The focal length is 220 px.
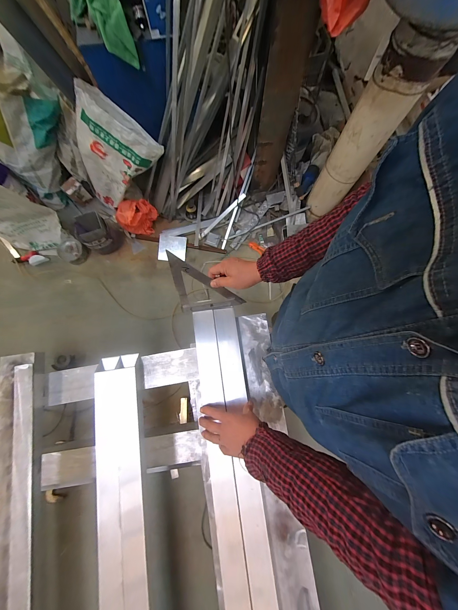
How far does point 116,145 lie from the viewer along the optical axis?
1.09 metres

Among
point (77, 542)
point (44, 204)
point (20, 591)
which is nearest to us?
point (20, 591)

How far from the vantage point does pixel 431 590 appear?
0.21 m

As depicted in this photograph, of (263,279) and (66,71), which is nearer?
(263,279)

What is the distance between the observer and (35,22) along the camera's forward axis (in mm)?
970

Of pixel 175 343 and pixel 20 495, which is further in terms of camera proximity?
pixel 175 343

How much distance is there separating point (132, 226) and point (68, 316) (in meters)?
0.71

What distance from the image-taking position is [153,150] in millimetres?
1107

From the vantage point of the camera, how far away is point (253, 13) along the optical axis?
88.2 centimetres

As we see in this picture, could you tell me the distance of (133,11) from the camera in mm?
894

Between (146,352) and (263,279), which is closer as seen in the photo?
(263,279)

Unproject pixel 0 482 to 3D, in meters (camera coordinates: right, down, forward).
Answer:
(-0.599, 0.466, 0.567)

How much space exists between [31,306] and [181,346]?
1.00 m

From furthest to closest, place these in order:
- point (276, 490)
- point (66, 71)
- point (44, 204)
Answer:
1. point (44, 204)
2. point (66, 71)
3. point (276, 490)

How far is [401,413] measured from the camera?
6.95 inches

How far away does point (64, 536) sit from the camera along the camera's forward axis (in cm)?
116.2

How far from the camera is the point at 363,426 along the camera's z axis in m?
0.22

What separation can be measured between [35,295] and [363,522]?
1.87 metres

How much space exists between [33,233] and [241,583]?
6.360 feet

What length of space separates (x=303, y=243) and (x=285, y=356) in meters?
0.26

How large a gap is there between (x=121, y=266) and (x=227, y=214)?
816mm

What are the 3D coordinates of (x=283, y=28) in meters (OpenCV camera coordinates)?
(0.194, -0.986, 0.771)

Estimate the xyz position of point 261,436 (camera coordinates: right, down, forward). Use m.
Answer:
(0.065, 0.260, 0.429)
